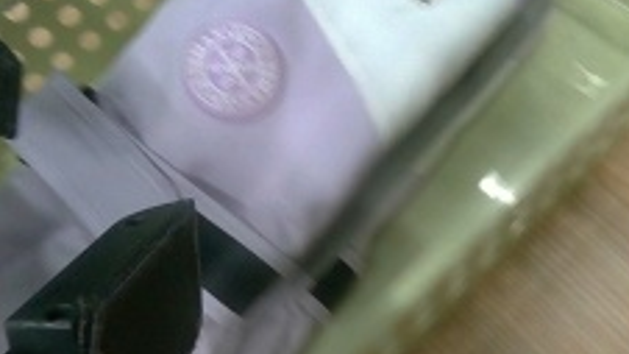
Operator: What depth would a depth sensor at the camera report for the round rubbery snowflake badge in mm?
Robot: 182 millimeters
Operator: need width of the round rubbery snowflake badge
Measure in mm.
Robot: 29 millimeters
